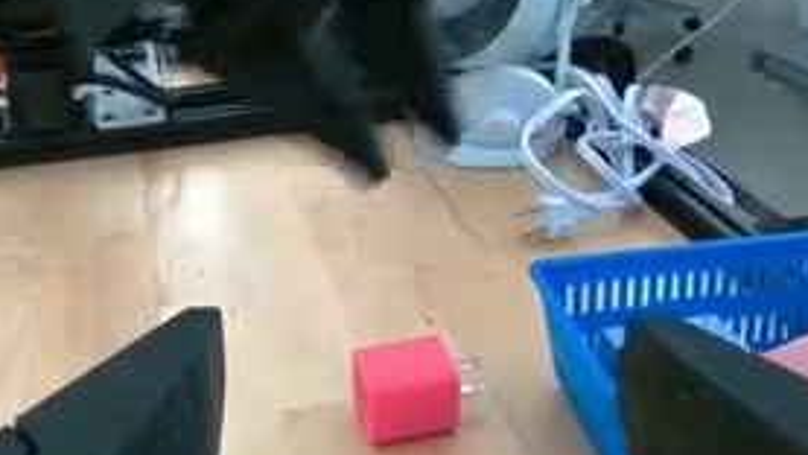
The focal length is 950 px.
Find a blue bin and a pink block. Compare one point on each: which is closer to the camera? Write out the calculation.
Blue bin: at (791, 284), depth ≈ 43.5 cm
Pink block: at (409, 386), depth ≈ 38.7 cm
Comparison: 38.7 < 43.5
Answer: pink block
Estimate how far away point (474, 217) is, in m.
0.574
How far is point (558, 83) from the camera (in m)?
0.614
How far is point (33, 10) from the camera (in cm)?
61.6
